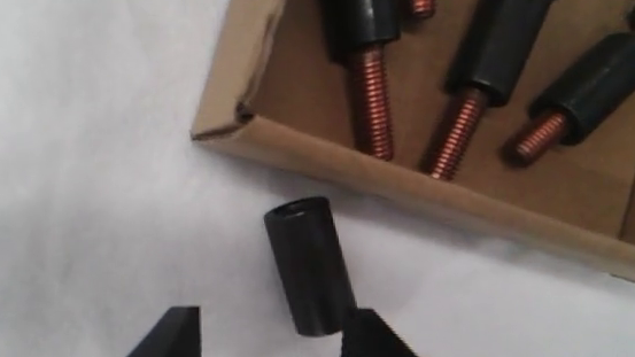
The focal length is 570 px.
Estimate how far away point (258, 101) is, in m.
0.151
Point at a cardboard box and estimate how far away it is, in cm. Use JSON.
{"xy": [382, 176], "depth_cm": 11.0}
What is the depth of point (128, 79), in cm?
14.3
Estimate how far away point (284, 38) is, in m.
0.152
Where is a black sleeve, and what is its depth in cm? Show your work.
Location: (311, 266)
Edge pixels: (294, 201), (329, 335)
Size in pixels = √((329 − 294)² + (335 − 201)²) = 138 px
Real size ≈ 3.6 cm
Depth = focal length × real size / size in pixels = 570 × 3.6 / 138 = 14.9 cm
